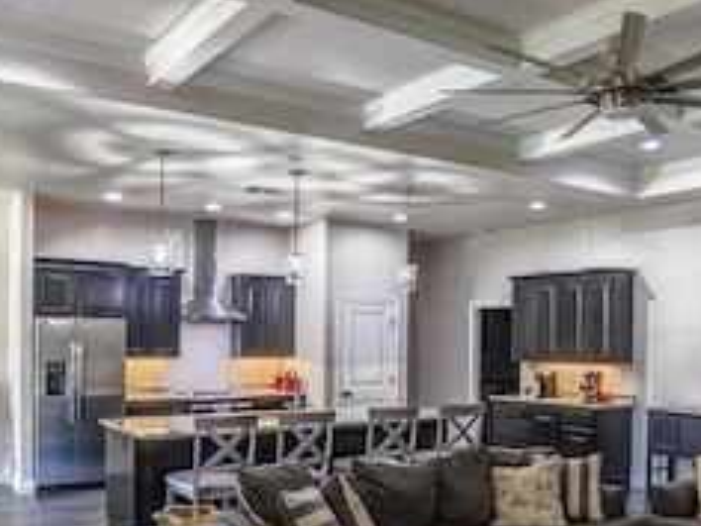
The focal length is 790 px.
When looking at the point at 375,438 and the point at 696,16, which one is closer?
the point at 696,16

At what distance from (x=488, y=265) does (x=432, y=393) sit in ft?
6.63

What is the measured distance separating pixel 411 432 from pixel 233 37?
3.53 meters

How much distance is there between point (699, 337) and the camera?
7.71 meters

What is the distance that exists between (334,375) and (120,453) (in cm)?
349

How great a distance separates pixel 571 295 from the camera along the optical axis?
873cm

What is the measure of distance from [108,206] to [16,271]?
1.15 m

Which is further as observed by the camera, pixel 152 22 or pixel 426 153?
pixel 426 153

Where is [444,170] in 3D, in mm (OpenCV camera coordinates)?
(798, -727, 6569)

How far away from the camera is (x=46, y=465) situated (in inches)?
308

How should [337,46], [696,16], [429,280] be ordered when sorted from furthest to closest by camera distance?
[429,280] > [337,46] > [696,16]

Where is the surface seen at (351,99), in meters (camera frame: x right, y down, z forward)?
(0.04, -1.09, 5.57)

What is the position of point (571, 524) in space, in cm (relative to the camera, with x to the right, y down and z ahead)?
(131, 155, 445)

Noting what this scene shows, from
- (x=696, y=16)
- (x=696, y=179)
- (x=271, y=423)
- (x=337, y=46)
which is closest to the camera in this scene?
(x=696, y=16)

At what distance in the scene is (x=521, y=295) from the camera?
366 inches

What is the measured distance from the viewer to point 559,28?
4.22m

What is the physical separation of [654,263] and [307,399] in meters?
4.18

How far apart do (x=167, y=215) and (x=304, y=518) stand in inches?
230

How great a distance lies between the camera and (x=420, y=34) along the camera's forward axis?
13.3 ft

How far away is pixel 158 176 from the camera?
7011 millimetres

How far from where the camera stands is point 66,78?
15.3 ft

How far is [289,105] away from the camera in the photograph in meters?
5.44
